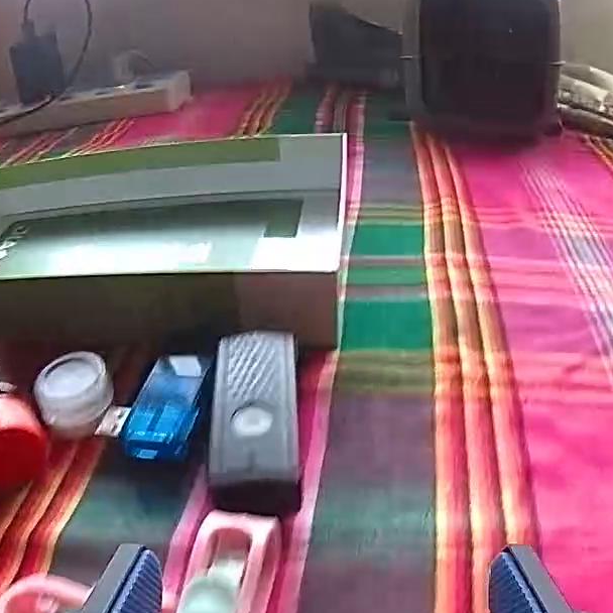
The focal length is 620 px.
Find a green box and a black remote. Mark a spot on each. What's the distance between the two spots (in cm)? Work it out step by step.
Green box: at (192, 238), depth ≈ 31.2 cm
Black remote: at (253, 461), depth ≈ 17.2 cm
Gap across the image ≈ 11.2 cm
Depth gap = 31.2 - 17.2 = 14.0 cm
Total distance = √(gap across the image² + depth gap²) = √(11.2² + 14.0²) = 17.9 cm
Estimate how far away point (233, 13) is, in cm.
55.2
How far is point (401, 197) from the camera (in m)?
0.348
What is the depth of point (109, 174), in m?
0.343
